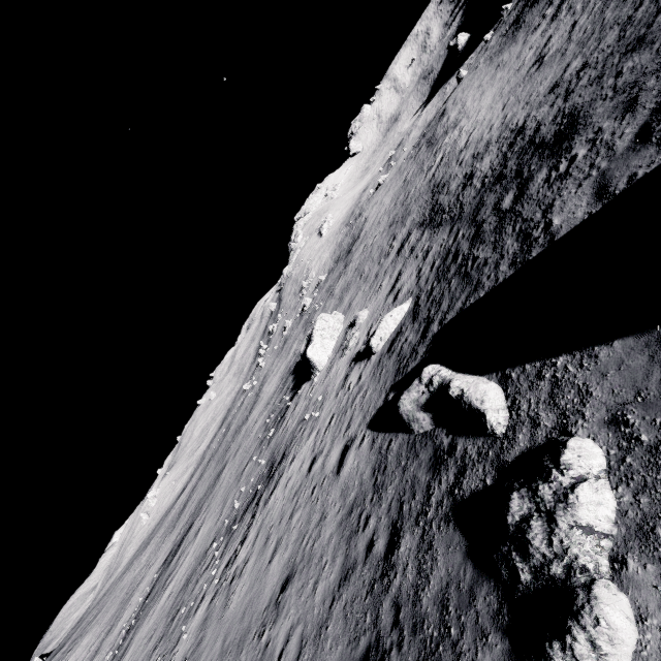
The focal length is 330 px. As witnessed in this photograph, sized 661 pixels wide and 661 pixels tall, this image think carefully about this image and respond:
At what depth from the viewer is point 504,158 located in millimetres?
15797

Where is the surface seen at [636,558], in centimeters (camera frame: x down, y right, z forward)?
(257, 345, 372)

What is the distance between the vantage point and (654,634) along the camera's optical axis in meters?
3.31

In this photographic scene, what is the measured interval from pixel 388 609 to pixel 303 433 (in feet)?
43.7

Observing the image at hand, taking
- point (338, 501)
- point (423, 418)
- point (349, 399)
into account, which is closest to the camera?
point (423, 418)

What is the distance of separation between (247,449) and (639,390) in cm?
3340

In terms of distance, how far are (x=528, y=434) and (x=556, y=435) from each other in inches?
21.5

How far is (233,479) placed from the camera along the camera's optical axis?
30375 millimetres

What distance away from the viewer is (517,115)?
1798cm

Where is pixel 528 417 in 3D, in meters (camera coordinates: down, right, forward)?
(1.62, 3.68, 6.15)

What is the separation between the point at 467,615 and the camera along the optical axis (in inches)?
204

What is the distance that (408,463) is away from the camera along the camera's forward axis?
8.98 m

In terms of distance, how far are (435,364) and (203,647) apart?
15.9 metres

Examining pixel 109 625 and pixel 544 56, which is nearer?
pixel 544 56

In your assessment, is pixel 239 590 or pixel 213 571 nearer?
pixel 239 590

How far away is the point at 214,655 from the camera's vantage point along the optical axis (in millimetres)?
13039

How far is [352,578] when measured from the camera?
8.40m

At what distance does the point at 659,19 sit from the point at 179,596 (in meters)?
36.8

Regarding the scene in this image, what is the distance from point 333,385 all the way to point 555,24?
27.8 m

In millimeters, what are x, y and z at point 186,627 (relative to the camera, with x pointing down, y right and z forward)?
(15975, -7752, 17781)

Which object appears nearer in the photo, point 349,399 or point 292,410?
point 349,399

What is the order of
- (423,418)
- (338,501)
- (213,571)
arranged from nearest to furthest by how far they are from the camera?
(423,418) → (338,501) → (213,571)

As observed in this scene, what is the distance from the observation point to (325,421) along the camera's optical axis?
17375 mm
